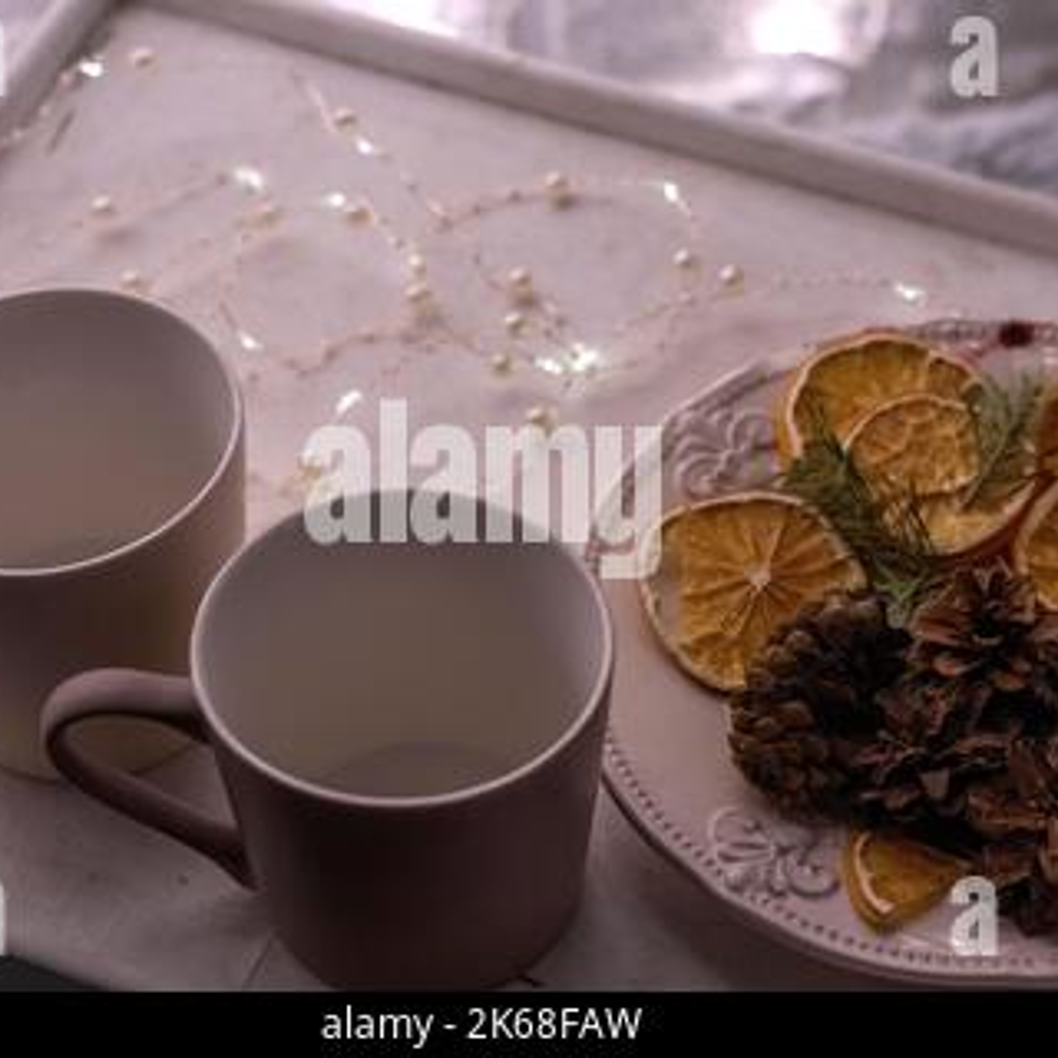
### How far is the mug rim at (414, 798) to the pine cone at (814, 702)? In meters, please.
0.091

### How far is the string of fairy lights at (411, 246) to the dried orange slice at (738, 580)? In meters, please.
0.161

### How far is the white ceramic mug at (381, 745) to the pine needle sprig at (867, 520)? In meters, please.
0.123

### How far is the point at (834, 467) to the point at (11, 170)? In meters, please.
0.256

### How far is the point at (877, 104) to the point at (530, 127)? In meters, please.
0.230

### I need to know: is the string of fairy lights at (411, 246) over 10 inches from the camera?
Yep.

